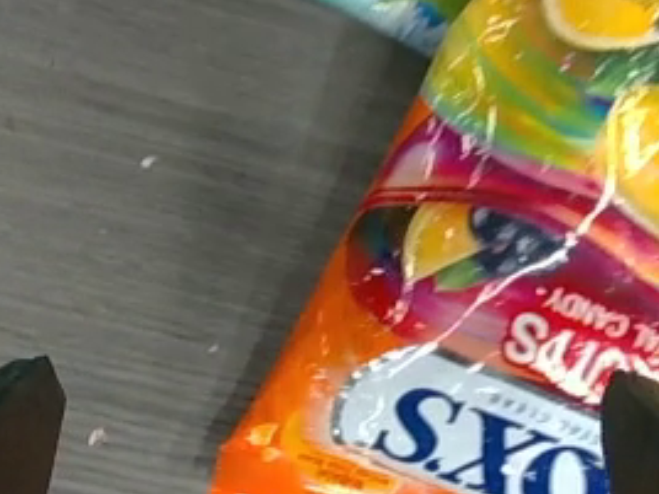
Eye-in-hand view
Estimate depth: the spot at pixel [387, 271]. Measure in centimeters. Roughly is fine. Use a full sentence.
In this image, the depth of the spot at pixel [387, 271] is roughly 20 centimeters.

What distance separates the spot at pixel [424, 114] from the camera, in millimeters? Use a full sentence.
Seen from the camera, the spot at pixel [424, 114] lies at a depth of 191 millimeters.

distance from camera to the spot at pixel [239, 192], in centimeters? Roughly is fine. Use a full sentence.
In camera coordinates, the spot at pixel [239, 192] has a depth of 22 centimeters.

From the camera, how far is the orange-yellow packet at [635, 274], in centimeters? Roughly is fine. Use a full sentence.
The distance between the lens and the orange-yellow packet at [635, 274] is 21 centimeters.

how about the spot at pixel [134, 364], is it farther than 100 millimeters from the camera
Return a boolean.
true

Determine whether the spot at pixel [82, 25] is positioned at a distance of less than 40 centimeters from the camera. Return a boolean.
true

